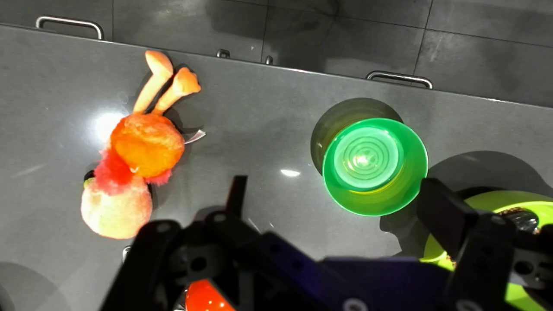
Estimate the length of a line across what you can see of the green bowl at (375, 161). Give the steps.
True size ≈ 12.1 cm
Edges: (353, 212), (396, 121)
Size in the image = √((396 - 353)² + (212 - 121)²) = 101 px
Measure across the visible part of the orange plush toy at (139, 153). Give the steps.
True size ≈ 22.6 cm
Edges: (102, 235), (179, 69)
Size in the image = √((179 - 102)² + (235 - 69)²) = 183 px
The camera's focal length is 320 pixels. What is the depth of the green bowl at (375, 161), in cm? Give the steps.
Depth = focal length × true size / size in the image = 320 × 12.1 / 101 = 38.3 cm
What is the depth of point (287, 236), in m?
0.455
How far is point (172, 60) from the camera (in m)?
0.398
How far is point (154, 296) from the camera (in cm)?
7.9
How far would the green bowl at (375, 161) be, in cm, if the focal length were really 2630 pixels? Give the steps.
Depth = focal length × true size / size in the image = 2630 × 12.1 / 101 = 315.1 cm
